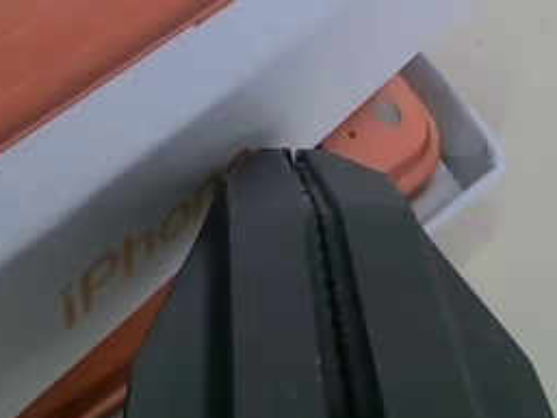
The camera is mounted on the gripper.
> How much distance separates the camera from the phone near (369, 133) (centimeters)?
Close to 14.8cm.
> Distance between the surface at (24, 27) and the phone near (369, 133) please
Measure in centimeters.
~7.2cm
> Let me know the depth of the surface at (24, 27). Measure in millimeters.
Maybe 91mm.
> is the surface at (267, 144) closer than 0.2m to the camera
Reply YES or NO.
YES
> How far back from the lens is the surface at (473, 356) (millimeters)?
The surface at (473, 356) sits about 69mm away.
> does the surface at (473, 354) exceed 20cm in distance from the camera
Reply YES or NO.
NO
